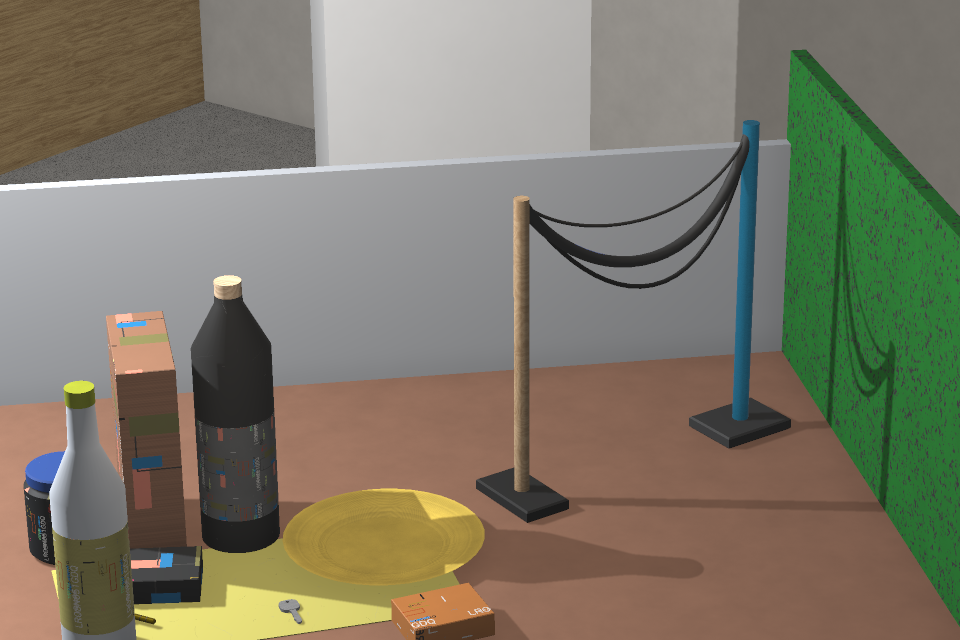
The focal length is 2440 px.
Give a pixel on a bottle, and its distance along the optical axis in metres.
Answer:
(235, 426), 2.663 metres

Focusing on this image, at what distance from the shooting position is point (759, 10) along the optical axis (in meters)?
5.44

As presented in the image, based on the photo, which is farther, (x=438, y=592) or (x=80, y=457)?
(x=438, y=592)

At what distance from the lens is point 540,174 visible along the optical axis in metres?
3.07

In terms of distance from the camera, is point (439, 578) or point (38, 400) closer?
point (439, 578)

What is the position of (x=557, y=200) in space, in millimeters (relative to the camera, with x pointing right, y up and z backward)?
(98, 151, -3087)

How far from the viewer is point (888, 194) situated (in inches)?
106.78

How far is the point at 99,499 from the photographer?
95.79 inches

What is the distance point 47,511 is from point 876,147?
100.6 cm

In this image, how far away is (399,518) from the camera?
2788 millimetres

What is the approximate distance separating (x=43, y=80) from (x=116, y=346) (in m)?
3.63

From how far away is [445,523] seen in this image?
2.77 m

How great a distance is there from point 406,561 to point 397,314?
50.2 centimetres

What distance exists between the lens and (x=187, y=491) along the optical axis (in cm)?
286.5

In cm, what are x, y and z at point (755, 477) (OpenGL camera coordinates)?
(32.6, -18.6, -288.6)

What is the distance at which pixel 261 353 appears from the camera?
2.65 metres

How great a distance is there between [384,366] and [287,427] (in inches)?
7.21

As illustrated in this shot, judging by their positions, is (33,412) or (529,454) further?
(33,412)
